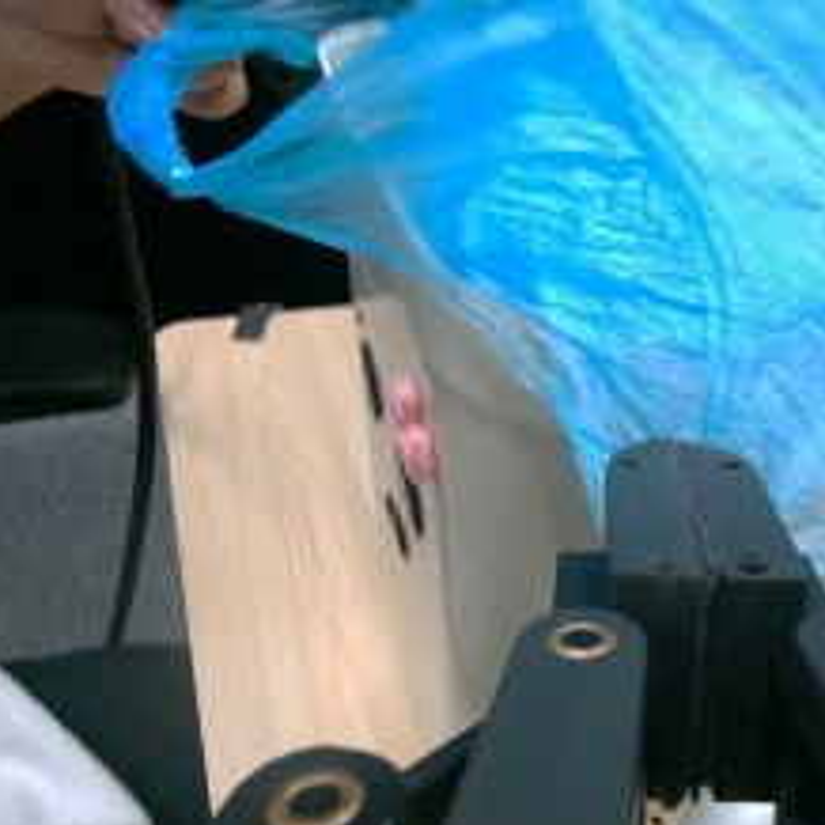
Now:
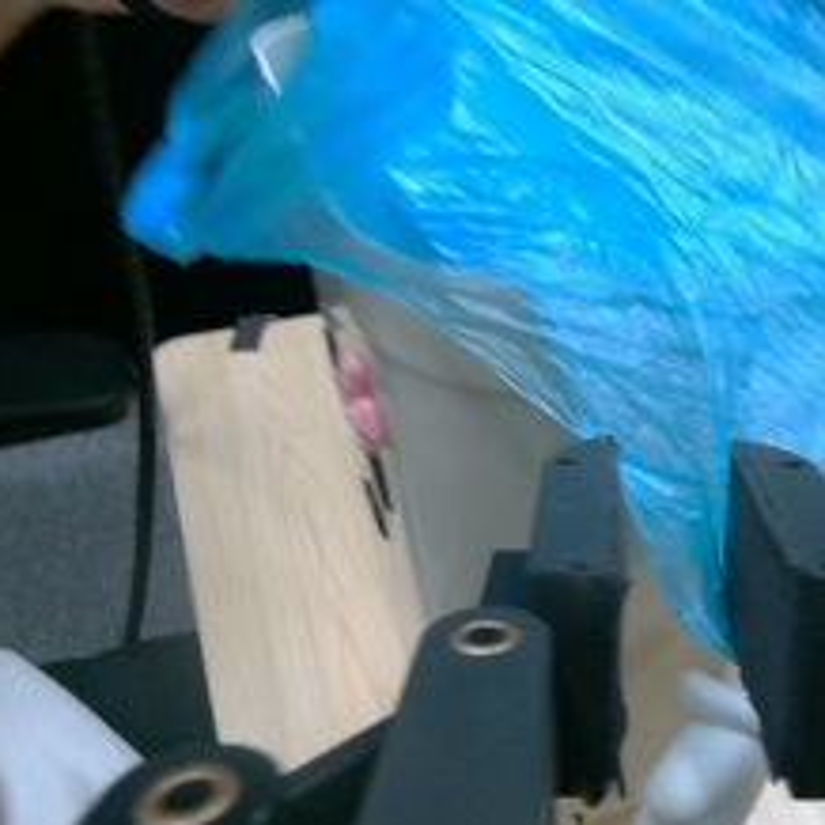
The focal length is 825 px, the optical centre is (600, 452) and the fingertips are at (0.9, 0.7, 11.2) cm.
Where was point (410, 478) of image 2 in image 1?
[458, 511]
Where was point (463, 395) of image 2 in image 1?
[516, 435]
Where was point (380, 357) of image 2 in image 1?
[438, 386]
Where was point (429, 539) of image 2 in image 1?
[469, 571]
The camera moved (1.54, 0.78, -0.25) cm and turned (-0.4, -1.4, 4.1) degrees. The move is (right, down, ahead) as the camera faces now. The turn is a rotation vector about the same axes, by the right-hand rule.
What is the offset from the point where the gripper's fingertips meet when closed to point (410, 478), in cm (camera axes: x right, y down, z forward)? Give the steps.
Match in image 1: (458, 511)
Lens distortion: small
Without the rotation = (458, 511) rotated by (0.4, 1.4, -4.1) degrees = (483, 514)
Disparity in x = 483 - 410 = 73 px
Pixels from centre = 483 - 600 = -117 px
Depth = (focal length × move right - pixels from centre × move ahead) / disparity = (825 × 1.54 - (-117) × (-0.25)) / 73 = (1270.5 - 29.25) / 73 = 1241.25 / 73 = 17.0 cm
Right of the camera = (x - centre x) × depth / focal length = (410 - 600) × 17.0 / 825 = -3.9 cm
Down from the camera = (y - centre y) × depth / focal length = (478 - 452) × 17.0 / 825 = 0.5 cm
From the fingertips = (right, down, depth) - fingertips = (-3.9, 0.5, 17.0) - (0.9, 0.7, 11.2) = (-4.8, -0.2, 5.8) cm
Between the fingers? no
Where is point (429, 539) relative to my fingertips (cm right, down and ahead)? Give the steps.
Match in image 1: (469, 571)
Lens distortion: small
Without the rotation = (469, 571) rotated by (0.4, 1.4, -4.1) degrees = (498, 573)
Disparity in x = 498 - 429 = 69 px
Pixels from centre = 498 - 600 = -102 px
Depth = (focal length × move right - pixels from centre × move ahead) / disparity = (825 × 1.54 - (-102) × (-0.25)) / 69 = (1270.5 - 25.5) / 69 = 1245 / 69 = 18.0 cm
Right of the camera = (x - centre x) × depth / focal length = (429 - 600) × 18.0 / 825 = -3.7 cm
Down from the camera = (y - centre y) × depth / focal length = (539 - 452) × 18.0 / 825 = 1.9 cm
From the fingertips = (right, down, depth) - fingertips = (-3.7, 1.9, 18.0) - (0.9, 0.7, 11.2) = (-4.6, 1.2, 6.8) cm
Between the fingers? no
